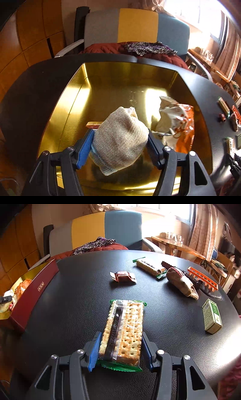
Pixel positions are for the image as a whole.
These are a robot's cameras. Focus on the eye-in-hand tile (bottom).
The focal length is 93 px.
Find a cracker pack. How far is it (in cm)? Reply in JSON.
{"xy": [124, 329], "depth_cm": 11.2}
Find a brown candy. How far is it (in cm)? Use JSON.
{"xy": [122, 277], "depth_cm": 19.9}
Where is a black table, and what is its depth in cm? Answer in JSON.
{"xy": [75, 288], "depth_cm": 20.4}
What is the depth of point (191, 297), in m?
0.18
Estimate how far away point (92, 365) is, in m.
0.07
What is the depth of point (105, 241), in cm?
53.8
